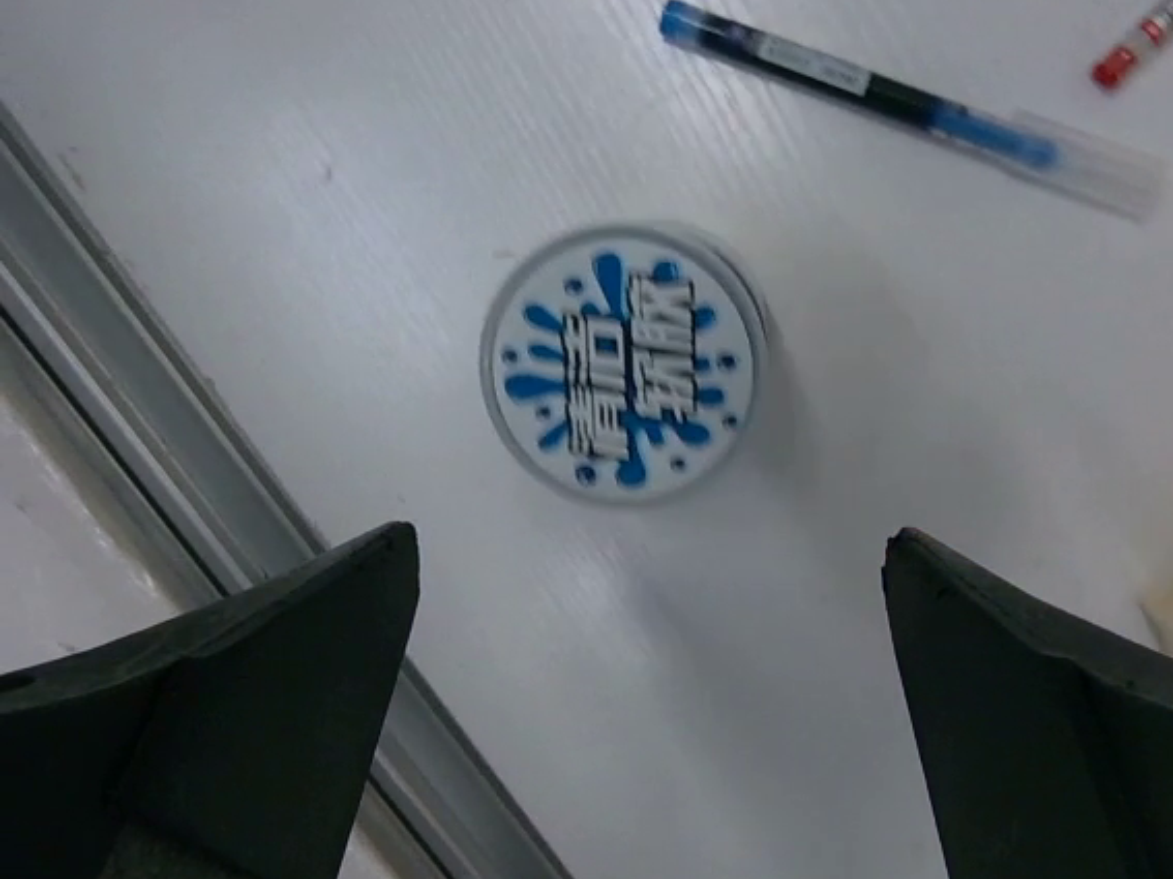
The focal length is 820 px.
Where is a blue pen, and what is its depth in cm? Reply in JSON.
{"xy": [1109, 176], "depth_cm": 21.9}
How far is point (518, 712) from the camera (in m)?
0.28
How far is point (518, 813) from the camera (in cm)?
29.7
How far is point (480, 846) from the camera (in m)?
0.30
